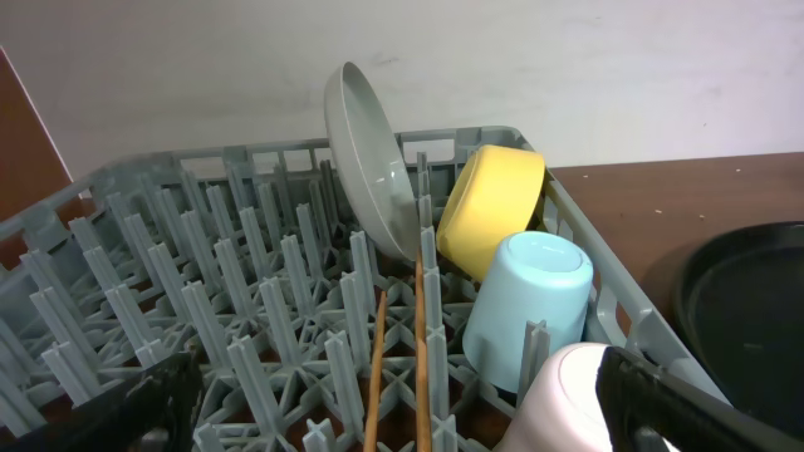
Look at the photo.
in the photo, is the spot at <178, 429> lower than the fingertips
yes
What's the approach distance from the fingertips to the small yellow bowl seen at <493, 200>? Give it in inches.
7.9 inches
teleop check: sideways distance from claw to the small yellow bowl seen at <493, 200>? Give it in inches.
right: 2.5 inches
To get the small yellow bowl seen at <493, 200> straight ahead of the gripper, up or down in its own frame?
down
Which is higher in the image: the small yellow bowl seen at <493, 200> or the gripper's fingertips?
the small yellow bowl seen at <493, 200>
